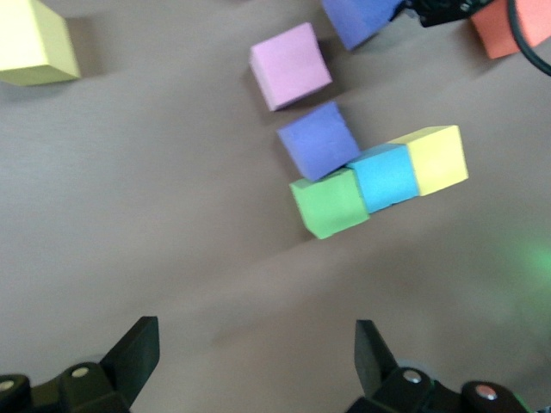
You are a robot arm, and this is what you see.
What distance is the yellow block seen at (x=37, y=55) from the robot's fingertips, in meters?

approx. 0.313 meters

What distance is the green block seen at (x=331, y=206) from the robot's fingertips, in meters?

approx. 0.215 meters

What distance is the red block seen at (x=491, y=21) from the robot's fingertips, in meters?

approx. 0.427 meters

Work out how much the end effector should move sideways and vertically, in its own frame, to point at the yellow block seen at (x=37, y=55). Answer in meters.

left: 0.203 meters, then up: 0.188 meters

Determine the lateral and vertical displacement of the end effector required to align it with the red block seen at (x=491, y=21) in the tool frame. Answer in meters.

right: 0.250 meters, then up: 0.257 meters

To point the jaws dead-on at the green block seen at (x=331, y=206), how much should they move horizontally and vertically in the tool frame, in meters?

right: 0.067 meters, then up: 0.049 meters

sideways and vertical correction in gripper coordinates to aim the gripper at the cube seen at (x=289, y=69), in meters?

right: 0.021 meters, then up: 0.185 meters

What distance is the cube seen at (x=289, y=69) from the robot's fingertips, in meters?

approx. 0.255 meters

